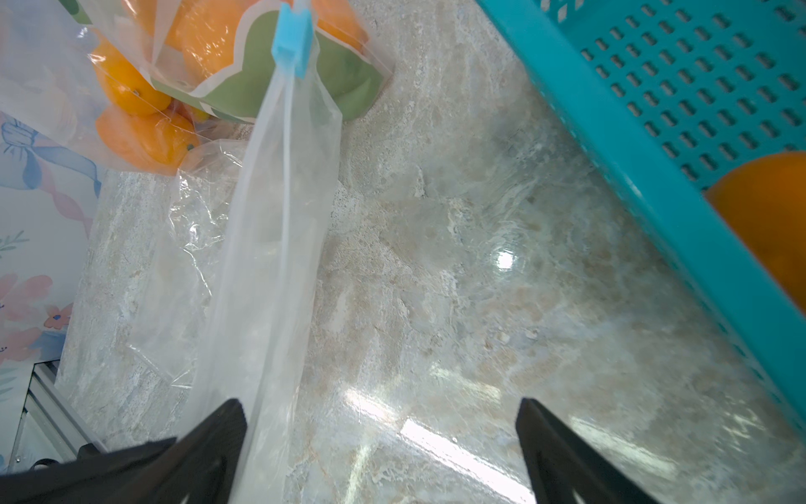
**Question:** lateral offset of the teal basket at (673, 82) from the end effector's fingertips. Answer in inches. Count right as positive.
**Answer:** 7

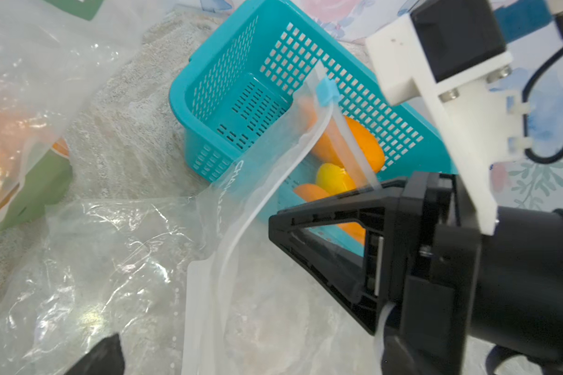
**Question:** lateral offset of the teal basket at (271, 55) from the end effector's fingertips. Answer in inches. Count right as positive.
**Answer:** 1

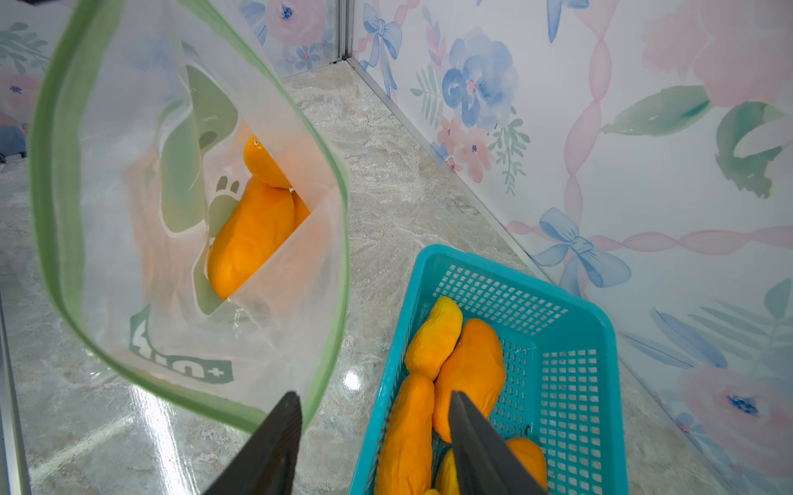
**Question:** lateral offset of the yellow mango at (430, 347) from the end effector's fingertips. Answer in inches. Positive means right.
**Answer:** 3

